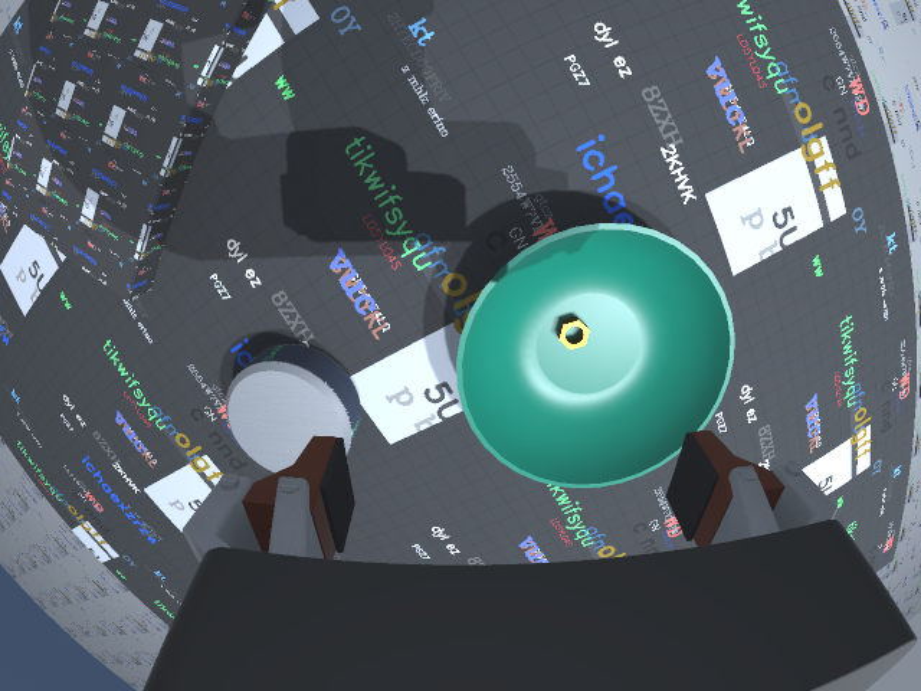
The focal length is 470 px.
Prompt: How close are the fingertips to the bowl near x=606, y=382, distance-wise? No need to be exact.
Response: 179 millimeters

Prompt: Would you say the point at x=500, y=197 is less than 78 millimeters from the gripper's fingertips?
Response: no

Prompt: how far is the nut near x=576, y=340 away from the gripper tips
No need to be exact.
Response: 161 millimeters

Prompt: How far forward is the can near x=291, y=403, measured from the fingertips along where the gripper points? No need to be exact.
Response: 127 millimeters

